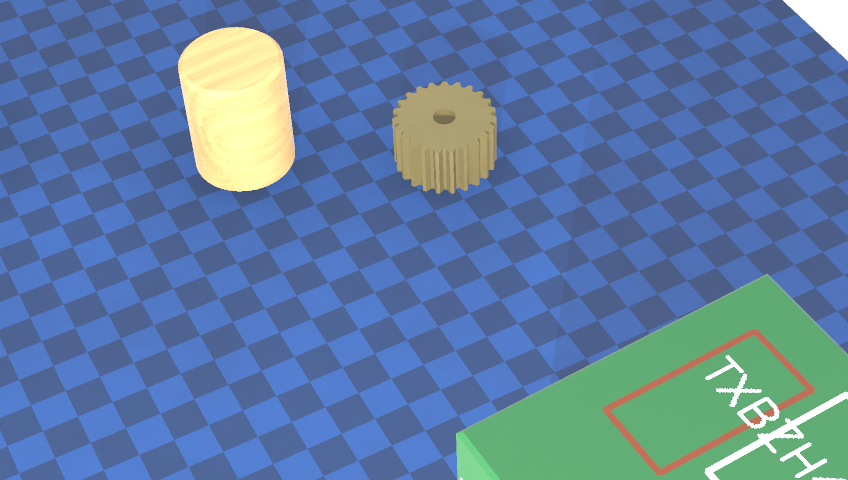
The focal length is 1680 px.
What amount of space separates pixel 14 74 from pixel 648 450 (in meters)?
0.43

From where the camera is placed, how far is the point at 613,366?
26.5 centimetres

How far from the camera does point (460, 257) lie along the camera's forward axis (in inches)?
22.20

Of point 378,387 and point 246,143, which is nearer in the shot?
point 378,387

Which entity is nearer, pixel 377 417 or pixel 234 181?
pixel 377 417

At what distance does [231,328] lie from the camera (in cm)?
54.6

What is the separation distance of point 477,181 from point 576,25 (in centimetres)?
9.3

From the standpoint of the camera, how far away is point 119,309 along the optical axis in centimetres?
55.3

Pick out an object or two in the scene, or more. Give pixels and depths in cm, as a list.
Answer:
- gear (445, 137): 57.5 cm

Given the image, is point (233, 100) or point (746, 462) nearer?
point (746, 462)

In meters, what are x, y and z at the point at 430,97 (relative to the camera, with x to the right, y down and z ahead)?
(0.002, -0.050, 0.588)

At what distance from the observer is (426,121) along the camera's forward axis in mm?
580

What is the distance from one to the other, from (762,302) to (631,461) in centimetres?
3.9

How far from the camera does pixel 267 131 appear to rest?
1.872 feet

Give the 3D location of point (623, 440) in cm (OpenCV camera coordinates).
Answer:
(3.0, 3.0, 25.6)

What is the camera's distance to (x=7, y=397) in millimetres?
530

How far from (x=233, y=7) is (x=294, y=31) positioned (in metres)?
0.03

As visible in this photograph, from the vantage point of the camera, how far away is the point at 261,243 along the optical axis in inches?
22.49
